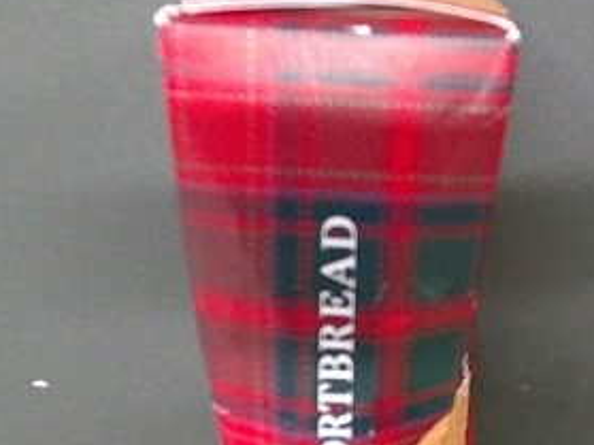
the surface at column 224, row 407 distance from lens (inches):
4.8
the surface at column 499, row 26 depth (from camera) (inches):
4.0
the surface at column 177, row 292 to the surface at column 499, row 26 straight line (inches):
5.7
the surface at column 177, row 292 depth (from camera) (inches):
9.0
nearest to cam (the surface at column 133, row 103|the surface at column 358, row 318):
surface at column 358, row 318
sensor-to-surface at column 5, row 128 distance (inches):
8.7
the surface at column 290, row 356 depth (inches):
4.3
